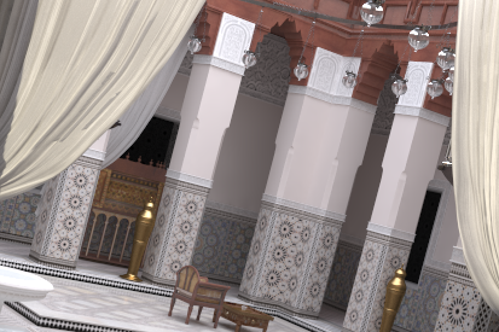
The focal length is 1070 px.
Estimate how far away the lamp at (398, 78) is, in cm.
536.1
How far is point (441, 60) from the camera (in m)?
5.017
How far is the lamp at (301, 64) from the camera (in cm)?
576.6
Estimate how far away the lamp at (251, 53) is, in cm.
584.5
